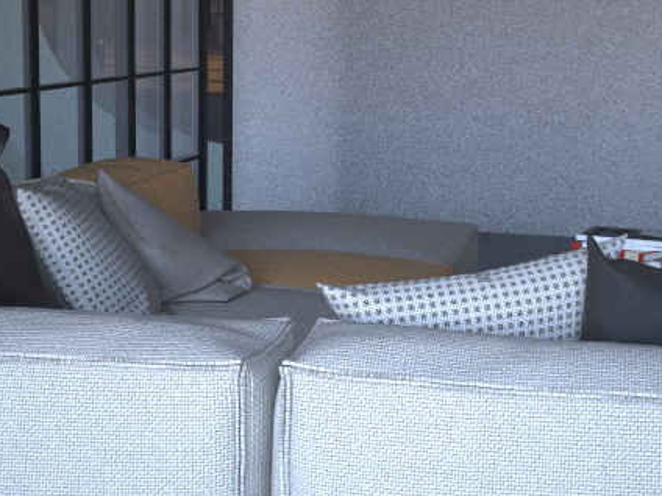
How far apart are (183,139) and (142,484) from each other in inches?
162

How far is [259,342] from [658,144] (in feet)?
16.8

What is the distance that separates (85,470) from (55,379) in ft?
0.41

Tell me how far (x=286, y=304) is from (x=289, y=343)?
3.99 feet

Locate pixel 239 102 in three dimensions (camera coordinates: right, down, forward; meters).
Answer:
(-0.46, -0.74, 7.10)

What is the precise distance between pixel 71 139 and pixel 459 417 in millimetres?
3167

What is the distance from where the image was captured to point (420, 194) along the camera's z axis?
22.9 ft

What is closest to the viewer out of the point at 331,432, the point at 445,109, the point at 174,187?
the point at 331,432

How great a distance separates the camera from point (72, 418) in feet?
6.05

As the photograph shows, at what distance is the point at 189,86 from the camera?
5.91m

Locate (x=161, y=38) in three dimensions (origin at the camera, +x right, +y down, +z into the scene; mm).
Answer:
(-659, -825, 5525)

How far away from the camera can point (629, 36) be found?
664 cm

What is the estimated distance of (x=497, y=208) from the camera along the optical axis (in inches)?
272

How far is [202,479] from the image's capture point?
1.82m

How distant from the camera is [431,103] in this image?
22.6 feet

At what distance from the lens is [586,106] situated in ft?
22.1

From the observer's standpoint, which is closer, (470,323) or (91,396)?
(91,396)

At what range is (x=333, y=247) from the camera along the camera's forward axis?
4270 mm

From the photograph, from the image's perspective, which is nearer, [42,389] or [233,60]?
[42,389]

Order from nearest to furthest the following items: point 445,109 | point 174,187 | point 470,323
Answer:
point 470,323 < point 174,187 < point 445,109

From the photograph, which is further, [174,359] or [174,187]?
[174,187]

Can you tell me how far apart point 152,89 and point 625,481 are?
4.00 meters

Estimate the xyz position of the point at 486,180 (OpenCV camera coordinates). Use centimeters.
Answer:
(78, -34, 690)
